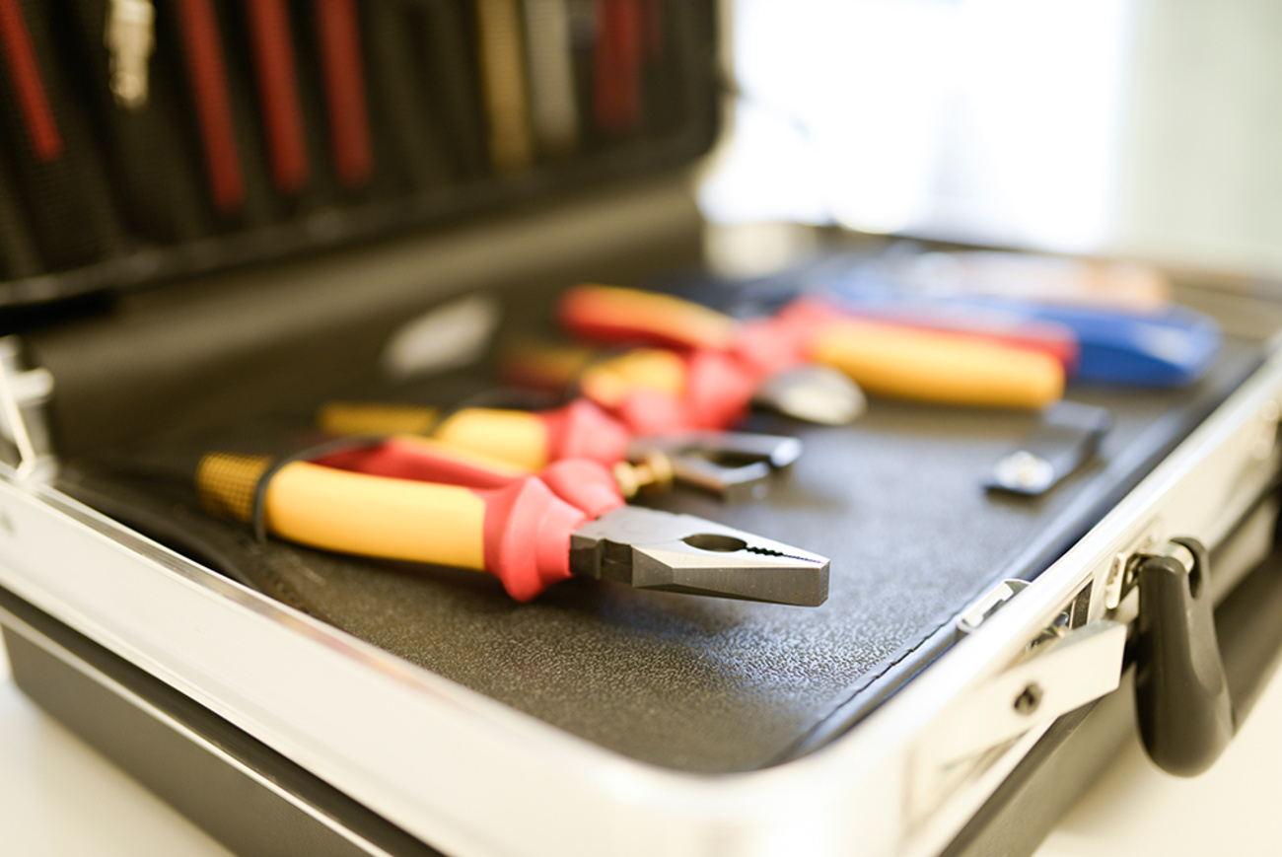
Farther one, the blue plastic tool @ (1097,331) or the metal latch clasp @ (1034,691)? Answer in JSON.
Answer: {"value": "blue plastic tool"}
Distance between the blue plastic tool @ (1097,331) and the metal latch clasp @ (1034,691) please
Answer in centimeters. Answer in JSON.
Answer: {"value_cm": 22.6}
